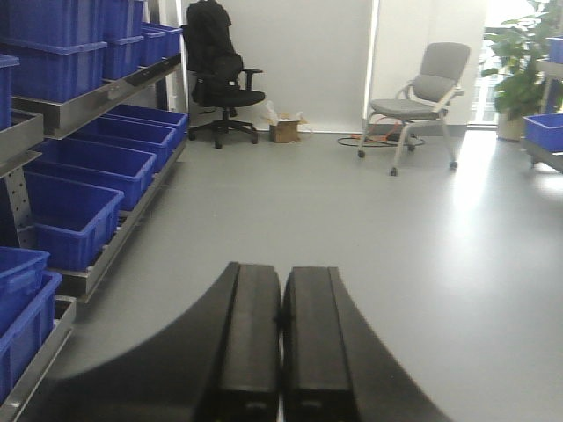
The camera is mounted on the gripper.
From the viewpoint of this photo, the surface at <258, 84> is 3.877 metres away.
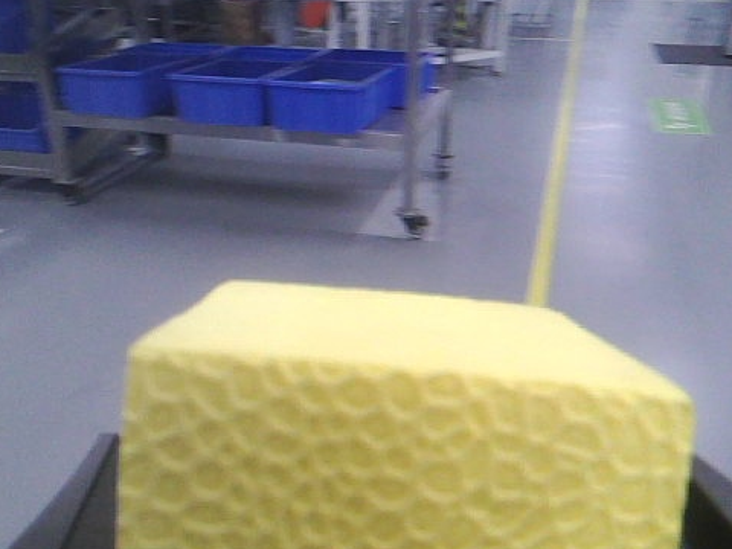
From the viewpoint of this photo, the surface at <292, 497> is 0.075 metres away.
